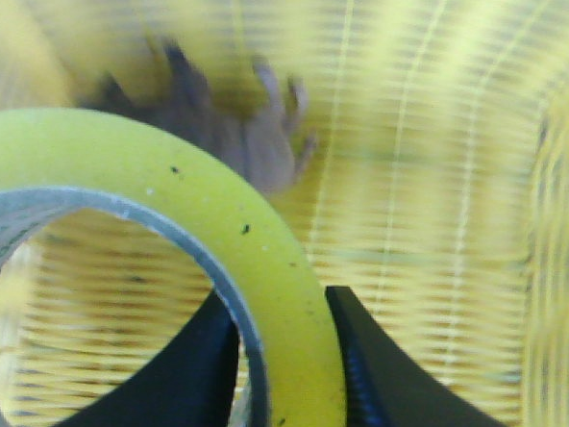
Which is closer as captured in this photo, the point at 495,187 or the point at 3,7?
the point at 3,7

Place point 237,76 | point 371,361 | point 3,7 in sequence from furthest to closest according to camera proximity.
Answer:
1. point 237,76
2. point 3,7
3. point 371,361

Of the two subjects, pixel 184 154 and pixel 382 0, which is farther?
pixel 382 0

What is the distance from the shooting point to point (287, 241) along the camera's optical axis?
0.086m

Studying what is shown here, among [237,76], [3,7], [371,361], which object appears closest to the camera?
[371,361]

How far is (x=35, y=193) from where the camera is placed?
0.082m

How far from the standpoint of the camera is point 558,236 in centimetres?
21.4

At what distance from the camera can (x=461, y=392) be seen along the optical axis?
215 millimetres

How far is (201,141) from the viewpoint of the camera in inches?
7.77

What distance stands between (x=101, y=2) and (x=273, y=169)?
9.6 centimetres

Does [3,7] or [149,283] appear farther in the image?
[149,283]

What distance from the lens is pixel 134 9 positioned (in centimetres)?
19.1

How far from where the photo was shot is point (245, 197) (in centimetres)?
8.5

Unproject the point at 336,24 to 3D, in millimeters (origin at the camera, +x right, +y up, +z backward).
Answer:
(22, 79, -197)

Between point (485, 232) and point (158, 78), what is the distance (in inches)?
6.53

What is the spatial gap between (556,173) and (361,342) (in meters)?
0.180

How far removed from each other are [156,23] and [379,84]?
0.102 metres

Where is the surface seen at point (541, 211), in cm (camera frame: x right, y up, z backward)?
(11.9, 0.1, -22.1)

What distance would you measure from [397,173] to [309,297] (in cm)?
15.3

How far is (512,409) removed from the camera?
21.5 cm

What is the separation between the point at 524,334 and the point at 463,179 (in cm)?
7.5

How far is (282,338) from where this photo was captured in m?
0.084

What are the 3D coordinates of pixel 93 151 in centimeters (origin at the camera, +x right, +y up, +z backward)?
(-3.3, 1.1, -8.2)
